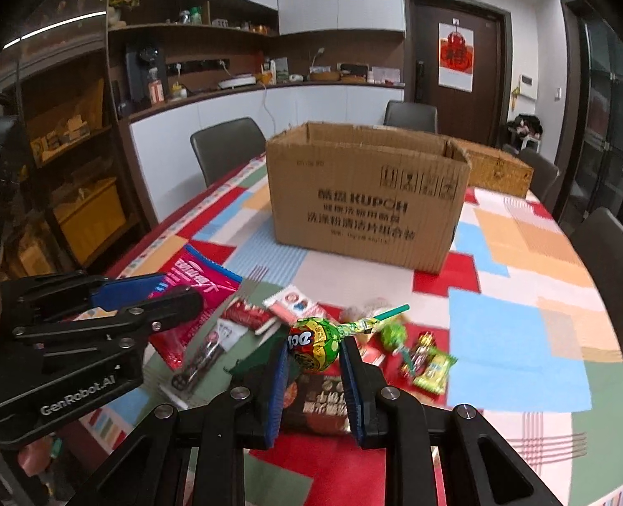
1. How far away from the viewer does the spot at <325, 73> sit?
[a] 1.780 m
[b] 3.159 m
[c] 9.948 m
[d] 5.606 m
[a]
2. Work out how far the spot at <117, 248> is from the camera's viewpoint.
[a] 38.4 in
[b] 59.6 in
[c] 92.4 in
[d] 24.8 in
[a]
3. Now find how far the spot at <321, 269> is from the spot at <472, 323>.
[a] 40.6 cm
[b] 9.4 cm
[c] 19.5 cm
[c]
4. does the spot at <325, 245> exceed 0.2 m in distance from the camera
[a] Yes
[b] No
[a]
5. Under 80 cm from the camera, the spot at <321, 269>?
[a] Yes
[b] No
[a]
